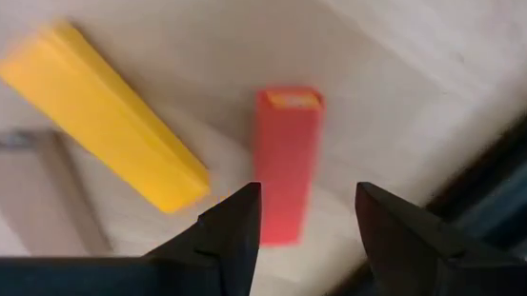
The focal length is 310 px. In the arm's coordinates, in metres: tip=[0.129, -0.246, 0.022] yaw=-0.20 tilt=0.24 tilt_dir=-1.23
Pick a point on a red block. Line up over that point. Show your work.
Red block: pixel (286, 162)
Where the gripper would land: (305, 165)
Gap right in the picture ≈ -0.008 m
Gap up in the picture ≈ 0.003 m
Picture right, in the arm's axes = (cos(yaw), sin(yaw)) = (cos(-0.20), sin(-0.20)) = (0.980, -0.199)
Picture up, in the arm's axes = (-sin(yaw), cos(yaw)) = (0.199, 0.980)
Move = gap right * picture right + gap up * picture up = -0.008 * (0.980, -0.199) + 0.003 * (0.199, 0.980) = (-0.007, 0.005) m
New position = tip + move = (0.129, -0.246) + (-0.007, 0.005) = (0.122, -0.241) m
Length of the move = sqrt((-0.007)^2 + 0.005^2) = 0.009 m
Already lined up (within 0.02 m)? 0.009 < 0.02, so yes
